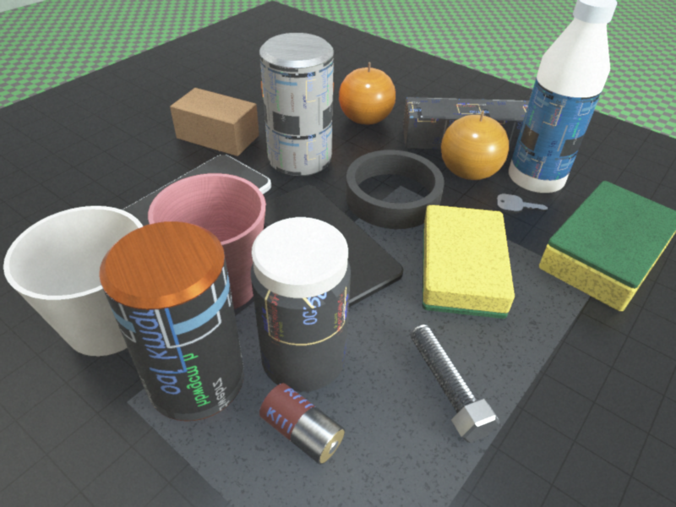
Is the bolt near [469, 411] out past 0.19m from the camera? (yes/no) yes
Work out how far the cup near [68, 269] is from the camera's viewpoint. Answer in meters. 0.403
Which is closer to the camera if you compare the sponge near [610, 244] and pixel [305, 411]? pixel [305, 411]
